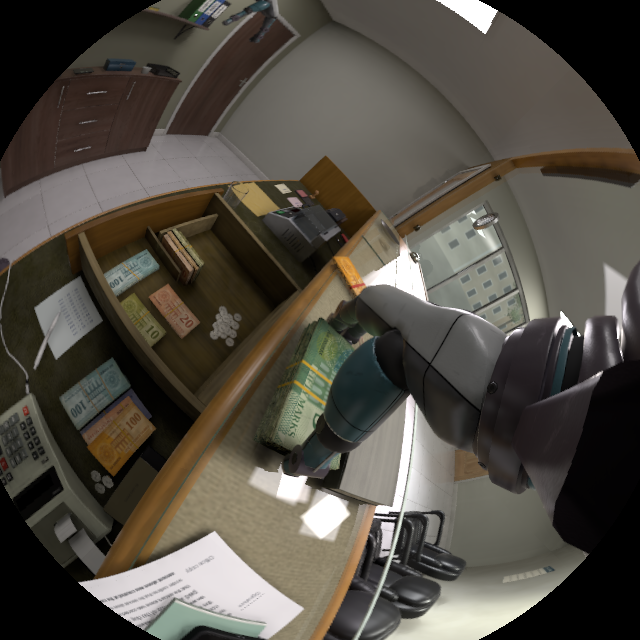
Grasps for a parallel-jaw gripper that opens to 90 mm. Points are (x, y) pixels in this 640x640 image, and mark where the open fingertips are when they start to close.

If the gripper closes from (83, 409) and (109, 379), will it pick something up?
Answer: No

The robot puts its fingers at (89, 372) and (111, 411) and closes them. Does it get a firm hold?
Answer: Yes

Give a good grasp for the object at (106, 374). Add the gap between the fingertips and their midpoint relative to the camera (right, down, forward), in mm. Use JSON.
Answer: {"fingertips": [[85, 374], [108, 413]], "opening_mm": 89, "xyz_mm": [-424, 141, 230]}

